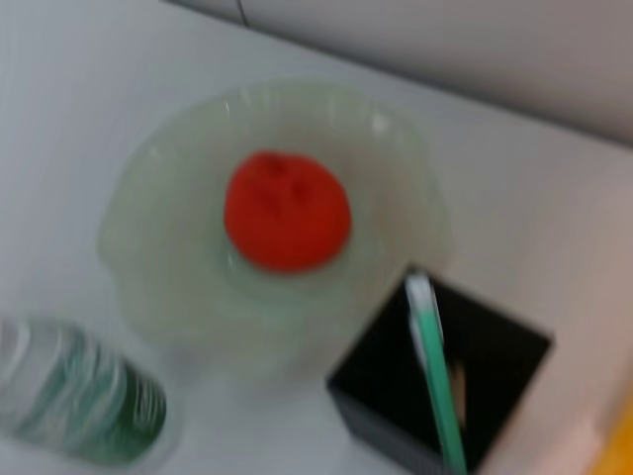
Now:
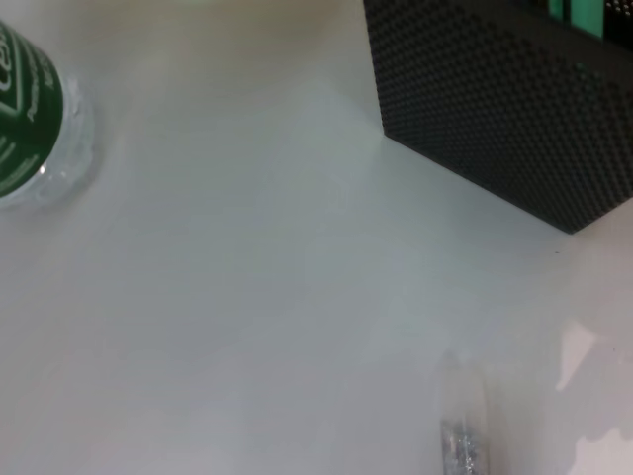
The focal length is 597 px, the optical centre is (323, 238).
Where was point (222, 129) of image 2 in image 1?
[254, 431]
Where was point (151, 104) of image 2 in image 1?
[213, 412]
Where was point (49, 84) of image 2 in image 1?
[161, 408]
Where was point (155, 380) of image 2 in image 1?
out of view
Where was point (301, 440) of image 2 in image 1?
out of view
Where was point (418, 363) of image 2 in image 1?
out of view
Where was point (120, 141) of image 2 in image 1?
[191, 435]
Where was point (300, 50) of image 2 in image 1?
[304, 385]
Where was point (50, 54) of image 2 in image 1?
[155, 376]
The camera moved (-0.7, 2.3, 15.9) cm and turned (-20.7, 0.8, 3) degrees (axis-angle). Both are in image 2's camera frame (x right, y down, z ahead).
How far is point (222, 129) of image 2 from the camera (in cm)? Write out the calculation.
In image 1: (254, 431)
Lens distortion: small
Corrected for the turn = (254, 431) rotated by (20.7, -0.8, -3) degrees = (253, 213)
Parallax in y = 213 - 129 = 84 px
Pixels from centre = 213 - 238 = -25 px
Depth = (focal length · move down - pixels from centre · move ahead) / parallax = (597 · 2.3 - (-25) · 15.9) / 84 = (1373.1 - (-397.5)) / 84 = 1770.6 / 84 = 21.1 cm
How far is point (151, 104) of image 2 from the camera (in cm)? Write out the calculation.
In image 1: (213, 412)
Lens distortion: small
Corrected for the turn = (213, 412) rotated by (20.7, -0.8, -3) degrees = (212, 197)
Parallax in y = 197 - 104 = 93 px
Pixels from centre = 197 - 238 = -41 px
Depth = (focal length · move down - pixels from centre · move ahead) / parallax = (597 · 2.3 - (-41) · 15.9) / 93 = (1373.1 - (-651.9)) / 93 = 2025 / 93 = 21.8 cm
